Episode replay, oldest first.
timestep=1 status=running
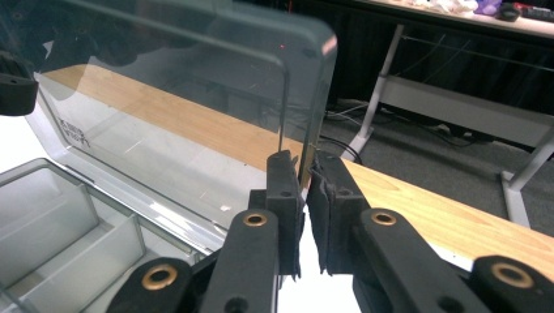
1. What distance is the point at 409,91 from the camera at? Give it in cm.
142 cm
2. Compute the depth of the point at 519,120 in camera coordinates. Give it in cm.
129 cm
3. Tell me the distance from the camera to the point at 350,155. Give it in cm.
147 cm
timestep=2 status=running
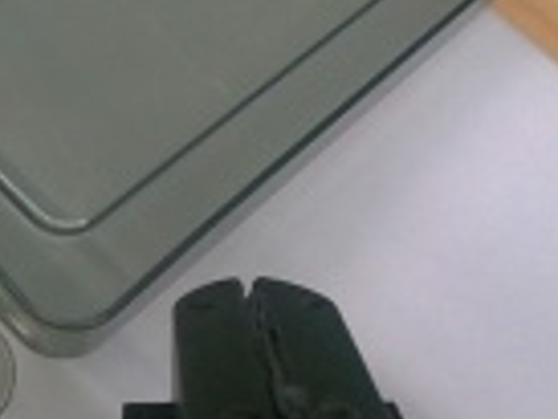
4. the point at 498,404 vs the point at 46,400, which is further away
the point at 498,404
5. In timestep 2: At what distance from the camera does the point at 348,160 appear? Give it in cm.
17 cm
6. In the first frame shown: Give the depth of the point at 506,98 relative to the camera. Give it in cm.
147 cm
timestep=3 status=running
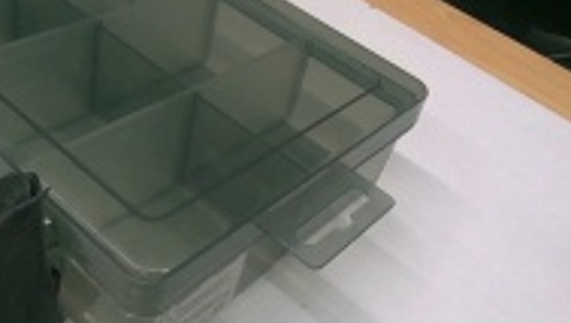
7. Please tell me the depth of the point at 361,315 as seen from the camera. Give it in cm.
21 cm
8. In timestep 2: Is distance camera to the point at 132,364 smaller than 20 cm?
yes
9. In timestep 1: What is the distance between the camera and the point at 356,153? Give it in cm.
148 cm
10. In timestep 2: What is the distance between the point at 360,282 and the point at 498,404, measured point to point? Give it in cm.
3 cm
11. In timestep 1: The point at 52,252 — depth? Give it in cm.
19 cm
